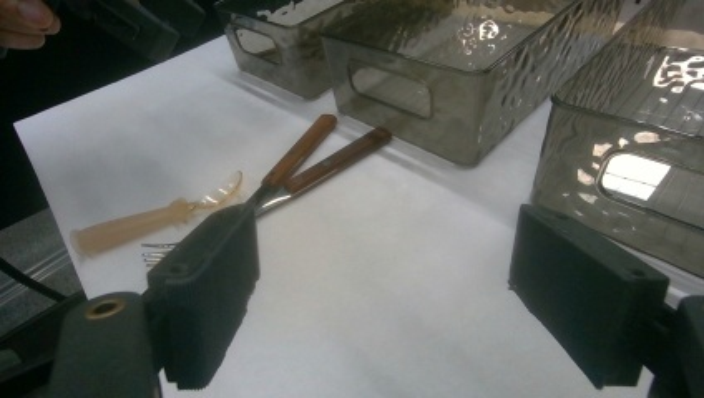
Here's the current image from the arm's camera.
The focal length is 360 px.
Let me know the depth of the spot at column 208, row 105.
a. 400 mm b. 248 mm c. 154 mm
a.
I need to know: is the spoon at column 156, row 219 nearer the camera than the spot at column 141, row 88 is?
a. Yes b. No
a.
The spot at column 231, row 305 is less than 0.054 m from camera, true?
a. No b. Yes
a.
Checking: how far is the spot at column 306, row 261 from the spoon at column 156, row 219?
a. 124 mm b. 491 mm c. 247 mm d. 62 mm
a.
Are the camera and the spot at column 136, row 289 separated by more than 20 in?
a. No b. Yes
a.
